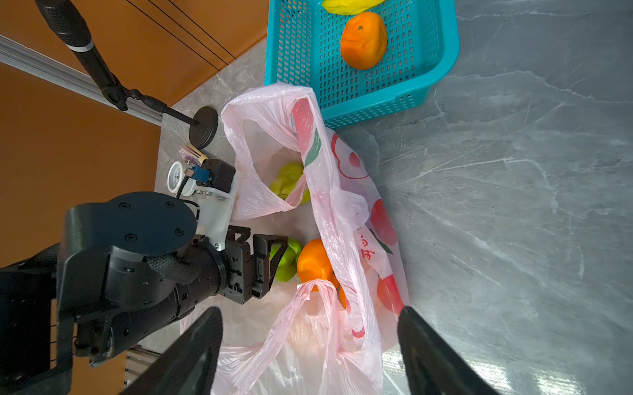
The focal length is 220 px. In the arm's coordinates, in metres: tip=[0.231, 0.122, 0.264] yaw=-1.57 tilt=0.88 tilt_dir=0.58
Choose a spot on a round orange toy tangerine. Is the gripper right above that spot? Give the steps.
Round orange toy tangerine: at (363, 39)
Spot straight below the gripper: (401, 272)
Gap right in the image: about -0.022 m
Gap up in the image: about 0.321 m
Image right, in the arm's axes = (cos(yaw), sin(yaw)) = (cos(-1.57), sin(-1.57)) = (0.001, -1.000)
Image up, in the arm's axes = (-sin(yaw), cos(yaw)) = (1.000, 0.001)
Move = gap right * image right + gap up * image up = -0.022 * (0.001, -1.000) + 0.321 * (1.000, 0.001) = (0.321, 0.022) m
Goal = tip + move = (0.231, 0.122) + (0.321, 0.022) = (0.552, 0.144) m
Length of the move = sqrt(0.321^2 + 0.022^2) = 0.322 m
Lined up (within 0.02 m)? 0.322 >= 0.02, so no
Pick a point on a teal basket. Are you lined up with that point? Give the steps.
Teal basket: at (293, 55)
Spot straight below the gripper: (401, 272)
Gap right in the image: about -0.152 m
Gap up in the image: about 0.353 m
Image right, in the arm's axes = (cos(yaw), sin(yaw)) = (cos(-1.57), sin(-1.57)) = (0.001, -1.000)
Image up, in the arm's axes = (-sin(yaw), cos(yaw)) = (1.000, 0.001)
Move = gap right * image right + gap up * image up = -0.152 * (0.001, -1.000) + 0.353 * (1.000, 0.001) = (0.353, 0.152) m
Goal = tip + move = (0.231, 0.122) + (0.353, 0.152) = (0.584, 0.274) m
Length of the move = sqrt(0.353^2 + 0.152^2) = 0.384 m
Lined up (within 0.02 m)? 0.384 >= 0.02, so no
